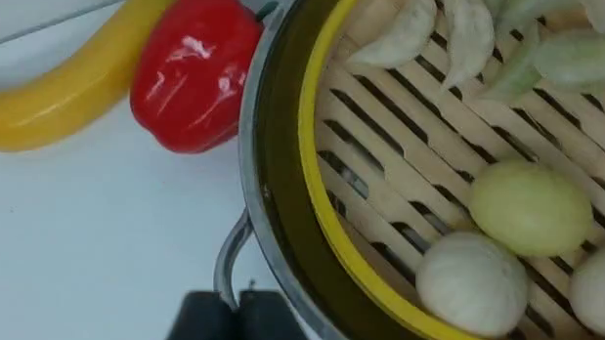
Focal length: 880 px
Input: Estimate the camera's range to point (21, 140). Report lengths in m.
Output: 0.46 meters
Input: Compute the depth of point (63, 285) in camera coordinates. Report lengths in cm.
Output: 47 centimeters
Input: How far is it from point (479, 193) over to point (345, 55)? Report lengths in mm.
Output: 89 millimeters
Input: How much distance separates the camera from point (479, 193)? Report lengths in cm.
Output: 40 centimeters
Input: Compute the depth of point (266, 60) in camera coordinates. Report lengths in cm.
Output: 41 centimeters
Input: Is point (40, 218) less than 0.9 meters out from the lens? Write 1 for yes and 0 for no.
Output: 1
